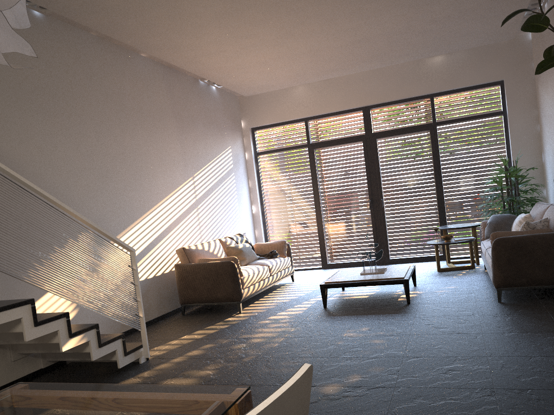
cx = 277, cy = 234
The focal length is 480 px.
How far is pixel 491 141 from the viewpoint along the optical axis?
810cm

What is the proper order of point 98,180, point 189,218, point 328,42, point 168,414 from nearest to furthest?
point 168,414 → point 98,180 → point 328,42 → point 189,218

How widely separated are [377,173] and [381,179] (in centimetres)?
14

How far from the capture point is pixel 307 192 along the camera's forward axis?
928cm

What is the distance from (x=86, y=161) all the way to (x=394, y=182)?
5450mm

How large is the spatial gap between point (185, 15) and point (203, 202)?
315 cm

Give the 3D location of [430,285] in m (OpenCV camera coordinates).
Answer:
(2.06, 0.69, 6.42)

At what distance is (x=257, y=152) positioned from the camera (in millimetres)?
9489

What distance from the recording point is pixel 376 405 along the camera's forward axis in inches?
116

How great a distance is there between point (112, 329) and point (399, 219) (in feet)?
17.9

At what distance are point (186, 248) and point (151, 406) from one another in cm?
501

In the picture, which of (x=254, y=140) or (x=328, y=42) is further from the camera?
(x=254, y=140)

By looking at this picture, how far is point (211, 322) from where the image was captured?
579cm

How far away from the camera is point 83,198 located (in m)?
5.18

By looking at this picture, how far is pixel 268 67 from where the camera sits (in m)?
7.29

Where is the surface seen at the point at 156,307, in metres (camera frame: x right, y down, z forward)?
(-1.56, 0.95, 6.22)

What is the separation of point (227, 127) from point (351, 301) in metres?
4.35

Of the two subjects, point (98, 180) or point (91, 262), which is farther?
point (98, 180)

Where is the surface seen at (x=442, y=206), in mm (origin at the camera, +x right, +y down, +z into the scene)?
(2904, -476, 8390)

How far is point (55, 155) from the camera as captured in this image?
487cm

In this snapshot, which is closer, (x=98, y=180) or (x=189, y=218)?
(x=98, y=180)

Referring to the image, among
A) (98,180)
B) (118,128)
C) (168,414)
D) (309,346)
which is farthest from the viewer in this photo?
(118,128)

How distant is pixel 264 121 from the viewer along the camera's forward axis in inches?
365
